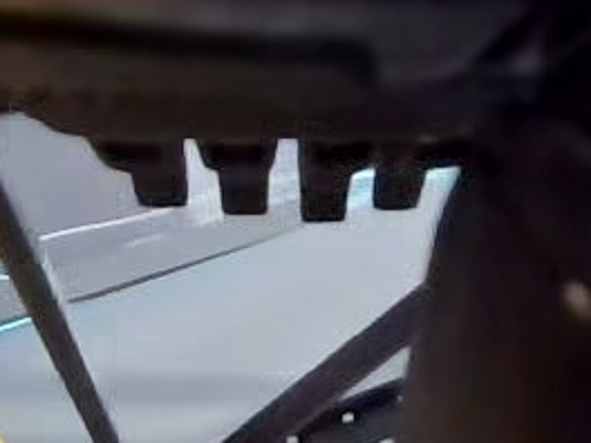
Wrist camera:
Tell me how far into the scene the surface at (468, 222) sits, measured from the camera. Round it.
6cm
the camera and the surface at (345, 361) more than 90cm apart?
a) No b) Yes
a
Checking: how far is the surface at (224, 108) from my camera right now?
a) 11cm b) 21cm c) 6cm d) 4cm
c
